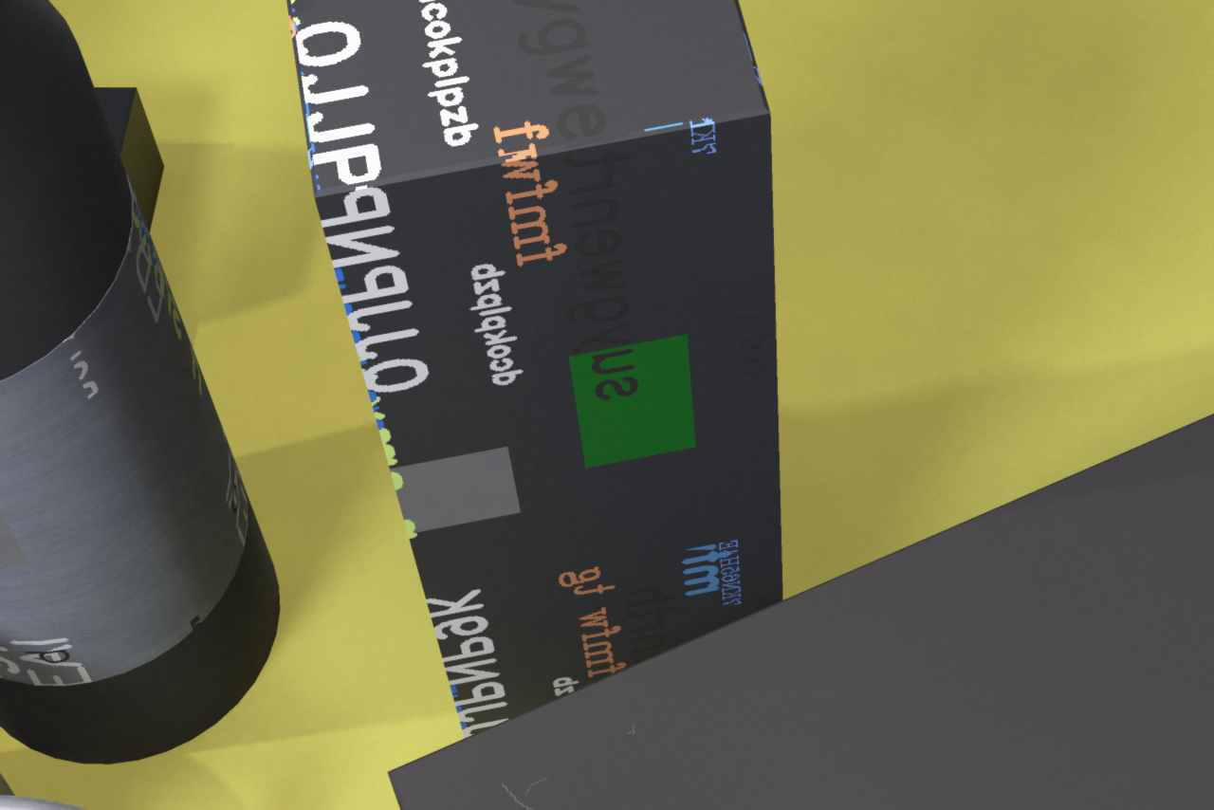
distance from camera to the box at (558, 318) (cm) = 42
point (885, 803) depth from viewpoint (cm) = 46
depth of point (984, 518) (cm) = 49
